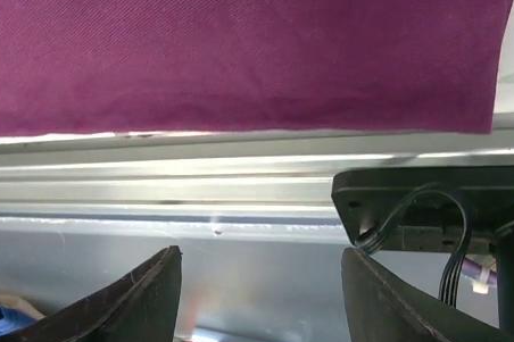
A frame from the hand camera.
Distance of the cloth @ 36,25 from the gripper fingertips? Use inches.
4.1 inches
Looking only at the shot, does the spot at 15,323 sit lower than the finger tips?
yes
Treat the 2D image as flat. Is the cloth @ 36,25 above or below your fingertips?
above
